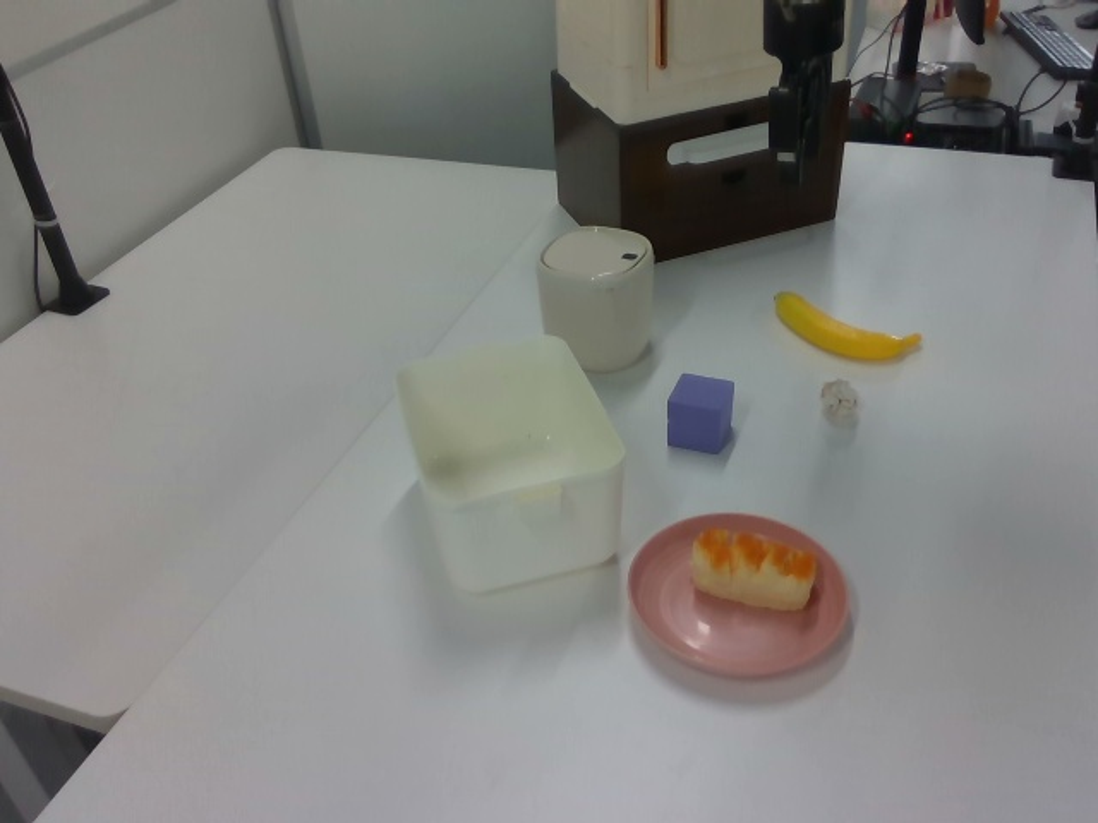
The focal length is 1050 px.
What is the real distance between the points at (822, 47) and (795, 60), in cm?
2.7
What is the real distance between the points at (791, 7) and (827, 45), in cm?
4.9
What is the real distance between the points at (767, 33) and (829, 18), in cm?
5.8
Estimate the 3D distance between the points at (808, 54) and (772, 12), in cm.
5.0
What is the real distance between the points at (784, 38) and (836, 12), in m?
0.050
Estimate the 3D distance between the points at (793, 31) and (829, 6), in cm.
3.9
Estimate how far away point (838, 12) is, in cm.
95.9
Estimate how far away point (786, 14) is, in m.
0.958
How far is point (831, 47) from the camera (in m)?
0.973
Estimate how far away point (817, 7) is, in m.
0.957
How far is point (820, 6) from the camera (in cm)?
96.9
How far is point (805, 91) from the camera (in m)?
1.001
